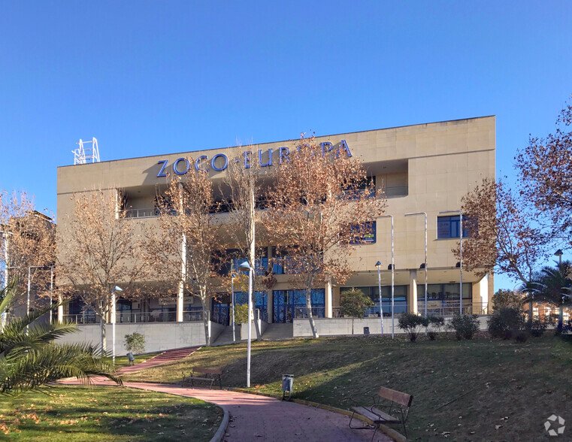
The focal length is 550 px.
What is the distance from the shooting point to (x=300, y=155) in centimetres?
3070

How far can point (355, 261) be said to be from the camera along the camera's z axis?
3672cm

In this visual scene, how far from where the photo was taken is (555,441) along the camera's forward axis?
7645 mm

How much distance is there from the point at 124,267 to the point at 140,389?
18900 millimetres

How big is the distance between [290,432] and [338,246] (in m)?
23.5

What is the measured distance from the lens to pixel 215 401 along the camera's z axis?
1579cm

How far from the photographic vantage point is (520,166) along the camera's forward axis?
22.2 metres

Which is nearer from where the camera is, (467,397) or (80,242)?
(467,397)

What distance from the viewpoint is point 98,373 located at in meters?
9.60

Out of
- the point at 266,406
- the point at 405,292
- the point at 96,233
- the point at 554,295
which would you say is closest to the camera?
the point at 266,406

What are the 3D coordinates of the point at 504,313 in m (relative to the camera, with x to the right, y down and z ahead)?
(7.73, 3.28, 19.30)

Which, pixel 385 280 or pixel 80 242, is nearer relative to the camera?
pixel 80 242

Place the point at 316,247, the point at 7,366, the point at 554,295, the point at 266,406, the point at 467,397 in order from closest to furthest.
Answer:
the point at 7,366, the point at 467,397, the point at 266,406, the point at 554,295, the point at 316,247

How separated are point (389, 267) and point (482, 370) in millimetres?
23128

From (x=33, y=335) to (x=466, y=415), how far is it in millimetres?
8331

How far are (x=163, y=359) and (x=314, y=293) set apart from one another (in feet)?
50.3

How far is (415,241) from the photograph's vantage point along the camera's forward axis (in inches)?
1412

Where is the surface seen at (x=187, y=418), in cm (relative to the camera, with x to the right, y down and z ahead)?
(-215, 431, 1192)

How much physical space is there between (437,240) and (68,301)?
27.2 m

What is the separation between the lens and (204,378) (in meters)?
21.4

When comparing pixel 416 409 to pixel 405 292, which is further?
pixel 405 292

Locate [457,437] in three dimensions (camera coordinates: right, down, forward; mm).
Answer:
(2858, 3604, 9102)

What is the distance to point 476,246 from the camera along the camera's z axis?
89.8 feet
